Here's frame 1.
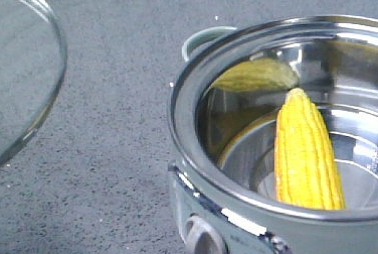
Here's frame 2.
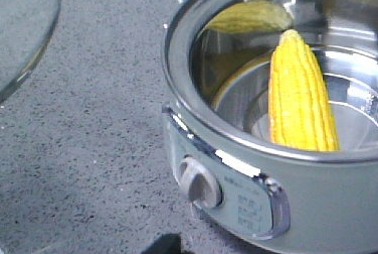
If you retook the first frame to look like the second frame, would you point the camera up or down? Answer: Down.
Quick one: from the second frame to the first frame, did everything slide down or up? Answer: Down.
